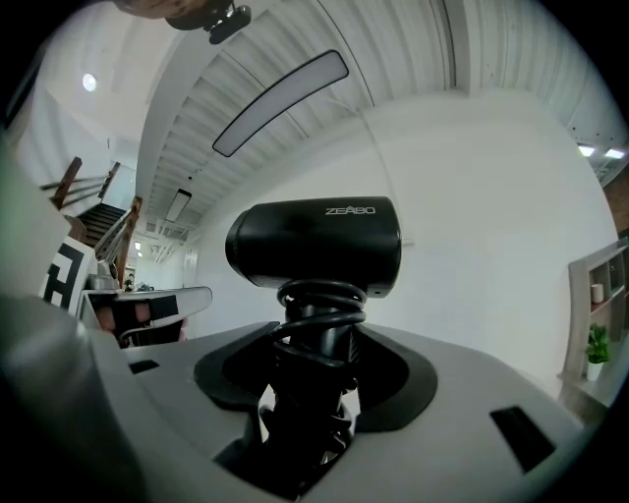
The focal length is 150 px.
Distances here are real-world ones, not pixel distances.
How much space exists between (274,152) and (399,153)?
4.366 feet

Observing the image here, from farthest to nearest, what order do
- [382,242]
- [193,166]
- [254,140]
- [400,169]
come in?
1. [193,166]
2. [254,140]
3. [400,169]
4. [382,242]

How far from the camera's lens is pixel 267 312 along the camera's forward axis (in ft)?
3.642

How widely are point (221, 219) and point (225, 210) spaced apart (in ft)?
0.481

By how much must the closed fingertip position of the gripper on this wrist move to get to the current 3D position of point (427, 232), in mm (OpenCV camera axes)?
(577, -144, 543)

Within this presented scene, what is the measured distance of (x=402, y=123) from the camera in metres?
0.808

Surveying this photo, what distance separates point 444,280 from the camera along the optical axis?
566 mm

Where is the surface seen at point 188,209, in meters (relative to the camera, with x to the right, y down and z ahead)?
(-2.622, -0.838, 2.465)

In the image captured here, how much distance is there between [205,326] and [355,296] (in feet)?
8.297

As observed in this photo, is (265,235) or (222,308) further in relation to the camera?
(222,308)

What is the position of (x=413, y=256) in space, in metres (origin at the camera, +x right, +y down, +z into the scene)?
(0.495, 0.034, 0.669)

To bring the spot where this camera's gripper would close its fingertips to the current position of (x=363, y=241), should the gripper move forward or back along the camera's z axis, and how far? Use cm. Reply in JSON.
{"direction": "back", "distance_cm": 1.8}

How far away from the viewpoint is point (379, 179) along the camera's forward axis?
839mm

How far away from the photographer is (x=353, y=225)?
92 mm

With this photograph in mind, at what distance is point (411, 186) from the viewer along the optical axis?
729 mm

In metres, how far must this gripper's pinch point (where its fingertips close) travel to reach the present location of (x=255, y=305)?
1.292

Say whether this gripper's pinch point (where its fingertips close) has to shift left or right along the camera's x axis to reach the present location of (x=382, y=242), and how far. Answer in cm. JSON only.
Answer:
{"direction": "right", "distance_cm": 4.9}

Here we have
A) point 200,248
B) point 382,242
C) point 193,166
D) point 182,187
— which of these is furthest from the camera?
point 200,248

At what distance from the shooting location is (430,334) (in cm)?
54.5

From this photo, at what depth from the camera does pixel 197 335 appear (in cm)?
190.7

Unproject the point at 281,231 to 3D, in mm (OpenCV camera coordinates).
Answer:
(-23, -13, 100)

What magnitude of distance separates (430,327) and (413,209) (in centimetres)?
60.8

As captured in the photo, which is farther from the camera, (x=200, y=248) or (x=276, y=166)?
(x=200, y=248)

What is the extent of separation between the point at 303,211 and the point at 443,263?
796 millimetres

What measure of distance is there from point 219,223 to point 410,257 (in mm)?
2385

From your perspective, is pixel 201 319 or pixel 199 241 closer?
pixel 201 319

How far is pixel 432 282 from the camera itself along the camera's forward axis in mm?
594
